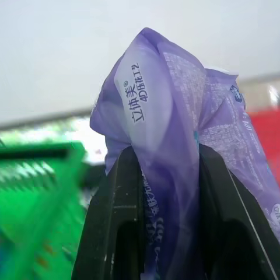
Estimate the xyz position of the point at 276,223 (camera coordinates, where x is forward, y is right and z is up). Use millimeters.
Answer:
(95, 58, -35)

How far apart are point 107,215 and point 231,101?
0.092 meters

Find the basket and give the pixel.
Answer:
[24,169]

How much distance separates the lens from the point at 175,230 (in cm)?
6.6

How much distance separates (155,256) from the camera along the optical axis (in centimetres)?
7.0

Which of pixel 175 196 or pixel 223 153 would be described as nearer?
pixel 175 196

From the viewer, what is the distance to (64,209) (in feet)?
0.714

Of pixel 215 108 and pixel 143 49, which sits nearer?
pixel 143 49

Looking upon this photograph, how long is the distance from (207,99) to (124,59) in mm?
50

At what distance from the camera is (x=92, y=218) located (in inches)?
2.37

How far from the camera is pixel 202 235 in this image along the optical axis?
66 mm

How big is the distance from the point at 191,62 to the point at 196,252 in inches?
2.78

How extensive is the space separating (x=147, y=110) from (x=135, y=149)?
13mm

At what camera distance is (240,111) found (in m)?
0.121

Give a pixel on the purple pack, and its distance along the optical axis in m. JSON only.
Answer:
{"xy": [175, 117], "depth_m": 0.070}

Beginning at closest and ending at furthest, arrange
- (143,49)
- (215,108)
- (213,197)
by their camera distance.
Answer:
1. (213,197)
2. (143,49)
3. (215,108)

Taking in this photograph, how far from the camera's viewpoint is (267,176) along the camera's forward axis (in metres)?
0.107

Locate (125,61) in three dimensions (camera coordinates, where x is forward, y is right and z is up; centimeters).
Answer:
(8.2, -0.5, 2.8)

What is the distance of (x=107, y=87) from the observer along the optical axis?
0.323 ft
